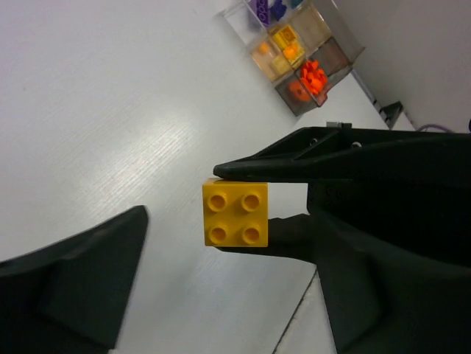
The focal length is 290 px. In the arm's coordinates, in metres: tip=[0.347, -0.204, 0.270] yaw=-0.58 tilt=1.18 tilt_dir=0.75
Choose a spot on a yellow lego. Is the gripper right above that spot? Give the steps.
Yellow lego: at (234, 206)
Going straight down, the gripper lands at: (226, 212)
Gap right in the image: about 0.000 m
Gap up in the image: about 0.002 m
Image right, in the arm's axes = (cos(yaw), sin(yaw)) = (cos(-0.58), sin(-0.58)) = (0.836, -0.548)
Image up, in the arm's axes = (-sin(yaw), cos(yaw)) = (0.548, 0.836)
Move = gap right * image right + gap up * image up = 0.000 * (0.836, -0.548) + 0.002 * (0.548, 0.836) = (0.001, 0.002) m
New position = tip + move = (0.347, -0.204) + (0.001, 0.002) = (0.348, -0.202) m
Length of the move = sqrt(0.001^2 + 0.002^2) = 0.002 m
Lined up (within 0.02 m)? 0.002 < 0.02, so yes
